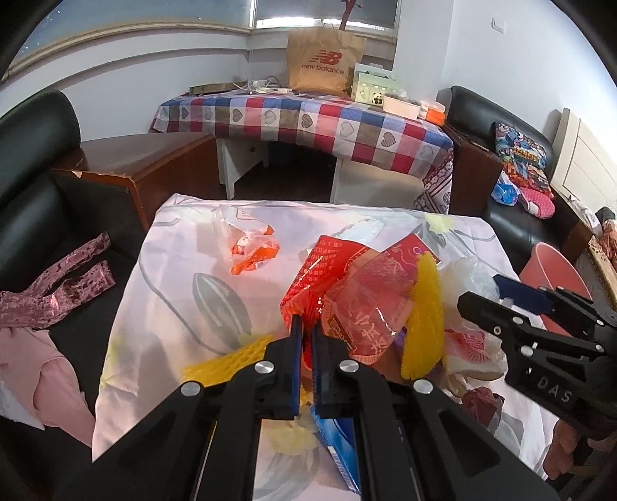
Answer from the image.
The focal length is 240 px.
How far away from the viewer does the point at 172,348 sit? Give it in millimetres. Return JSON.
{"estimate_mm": 167}
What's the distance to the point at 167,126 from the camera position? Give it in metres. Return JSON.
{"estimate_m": 0.896}
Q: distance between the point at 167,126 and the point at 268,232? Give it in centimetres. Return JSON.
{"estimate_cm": 113.8}
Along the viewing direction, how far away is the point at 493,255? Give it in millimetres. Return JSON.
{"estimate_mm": 282}
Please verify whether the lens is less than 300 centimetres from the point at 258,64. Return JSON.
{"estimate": true}
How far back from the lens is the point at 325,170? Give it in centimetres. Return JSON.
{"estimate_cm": 147.2}
